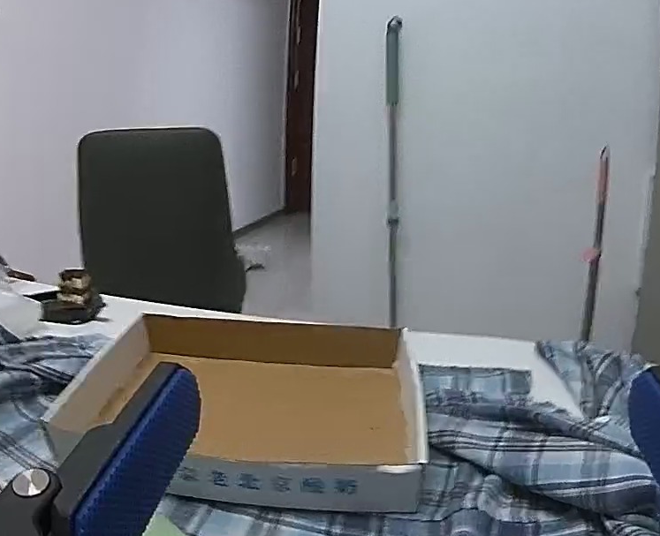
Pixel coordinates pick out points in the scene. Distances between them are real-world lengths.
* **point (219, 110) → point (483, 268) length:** 8.2 ft.
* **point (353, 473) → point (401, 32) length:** 4.4 ft.
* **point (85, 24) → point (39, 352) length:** 7.3 ft.
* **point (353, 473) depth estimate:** 1.0 ft.
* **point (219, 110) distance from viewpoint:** 11.2 ft.
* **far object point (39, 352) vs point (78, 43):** Point (78, 43).
